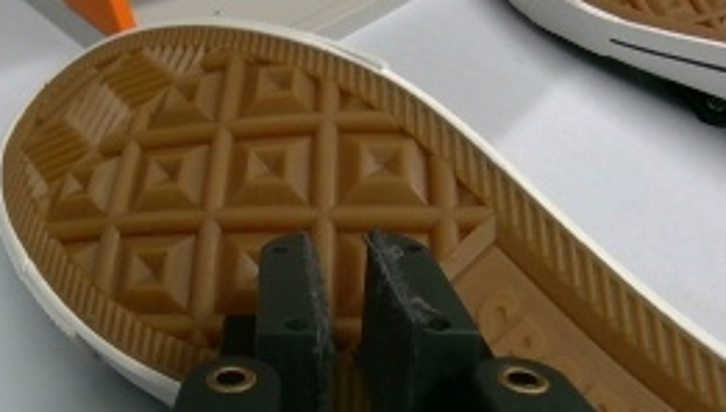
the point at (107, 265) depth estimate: 13.1 cm
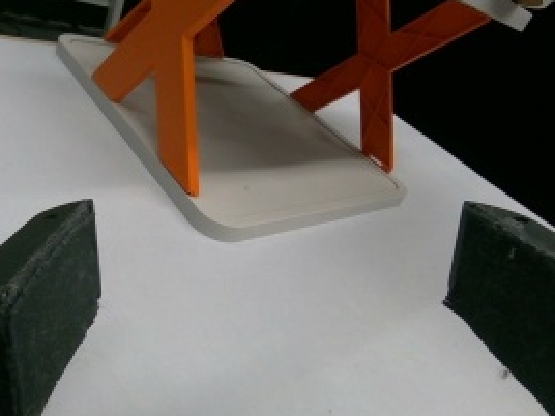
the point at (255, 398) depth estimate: 19.3 cm
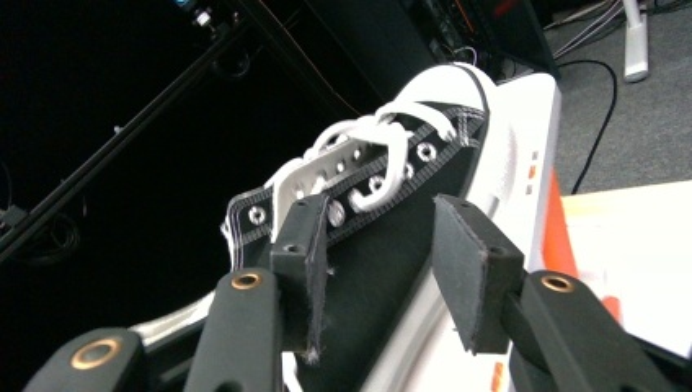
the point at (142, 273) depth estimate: 102.0 cm
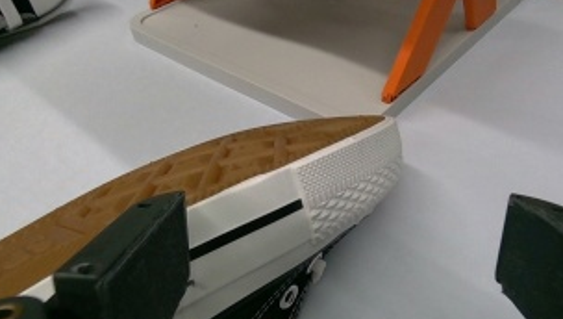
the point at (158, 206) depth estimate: 8.2 cm
